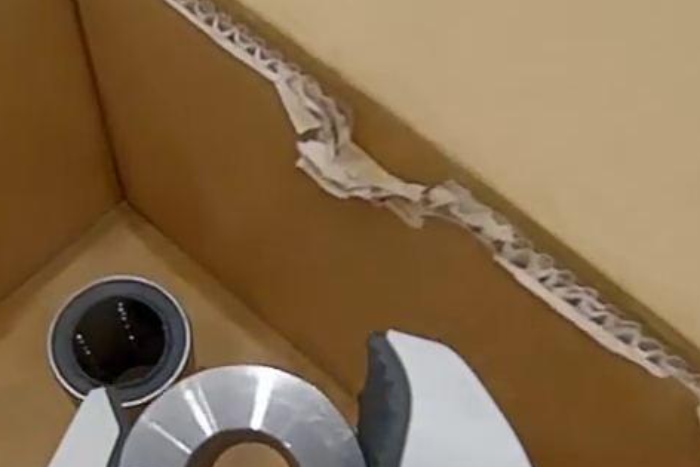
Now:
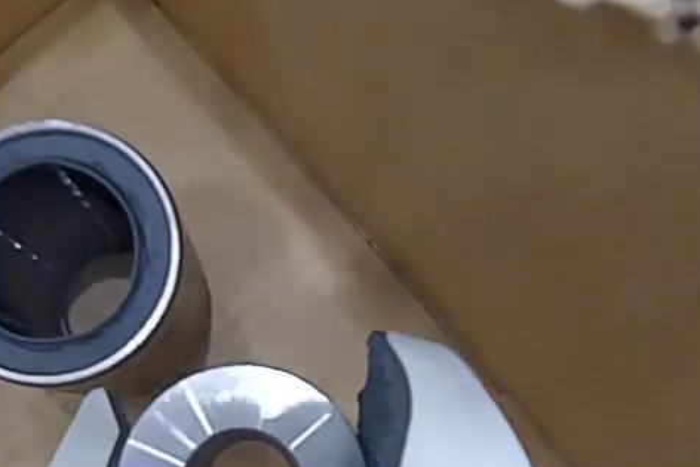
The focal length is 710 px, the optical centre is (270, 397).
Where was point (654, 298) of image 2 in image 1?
[420, 320]
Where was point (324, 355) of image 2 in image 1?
hidden
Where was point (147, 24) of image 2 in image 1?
[145, 234]
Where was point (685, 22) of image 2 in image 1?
[381, 199]
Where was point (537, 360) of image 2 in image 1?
hidden
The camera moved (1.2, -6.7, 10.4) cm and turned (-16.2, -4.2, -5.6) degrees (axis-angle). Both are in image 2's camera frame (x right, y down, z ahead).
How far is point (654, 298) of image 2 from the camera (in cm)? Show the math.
Same point in image 1: (420, 320)
Lens distortion: too large to triangulate
Estimated depth ≈ 10.4 cm
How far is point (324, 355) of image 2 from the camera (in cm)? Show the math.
Same point in image 1: hidden, so can't triangulate
Estimated depth ≈ 20.0 cm
